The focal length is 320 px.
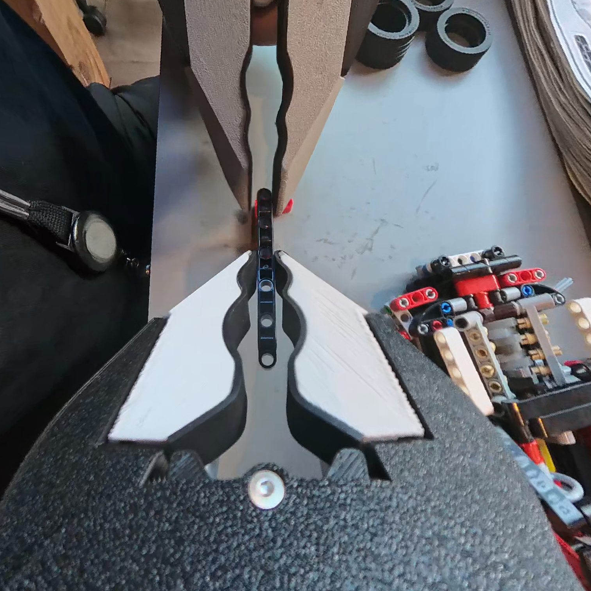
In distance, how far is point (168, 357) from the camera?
3.11 inches

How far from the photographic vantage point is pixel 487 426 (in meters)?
0.070

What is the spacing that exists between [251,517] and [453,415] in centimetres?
4.7

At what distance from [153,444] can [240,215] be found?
0.510 feet

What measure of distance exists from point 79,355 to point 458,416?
0.167 metres

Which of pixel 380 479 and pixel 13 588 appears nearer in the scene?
pixel 13 588

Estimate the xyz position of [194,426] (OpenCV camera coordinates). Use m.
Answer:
(-0.021, 0.027, 0.064)

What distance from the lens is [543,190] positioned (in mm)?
231

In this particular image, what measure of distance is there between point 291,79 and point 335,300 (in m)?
0.096

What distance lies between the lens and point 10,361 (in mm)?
121

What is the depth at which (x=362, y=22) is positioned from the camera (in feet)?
0.404

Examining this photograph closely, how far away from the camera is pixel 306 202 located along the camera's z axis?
20.3 cm

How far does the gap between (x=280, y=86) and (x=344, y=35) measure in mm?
108

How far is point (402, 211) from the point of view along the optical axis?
212 mm

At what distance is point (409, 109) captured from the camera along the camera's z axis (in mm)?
229

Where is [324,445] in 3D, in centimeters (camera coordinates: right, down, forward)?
(0.6, 3.3, 7.3)

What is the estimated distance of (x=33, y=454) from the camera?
0.057 meters

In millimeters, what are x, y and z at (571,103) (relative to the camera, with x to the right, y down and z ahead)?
(182, -129, 223)

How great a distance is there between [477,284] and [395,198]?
0.075 metres
